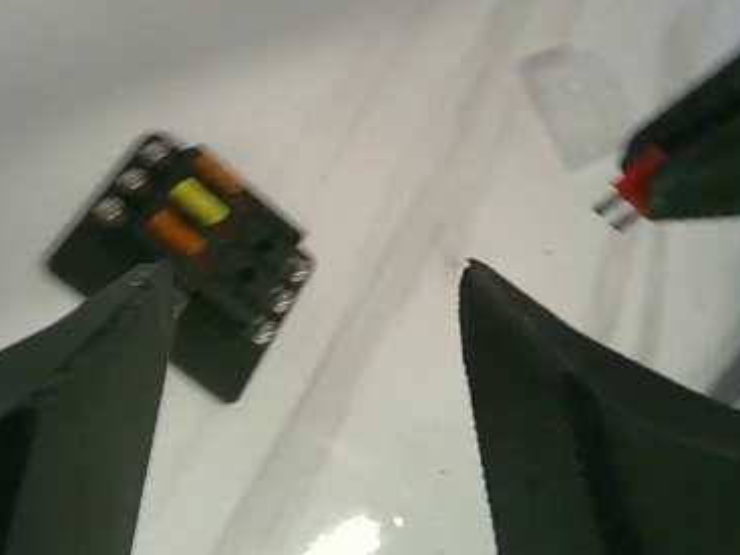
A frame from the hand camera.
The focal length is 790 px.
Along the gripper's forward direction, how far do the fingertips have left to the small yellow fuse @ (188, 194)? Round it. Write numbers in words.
nine centimetres
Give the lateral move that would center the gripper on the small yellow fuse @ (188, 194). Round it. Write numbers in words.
four centimetres left
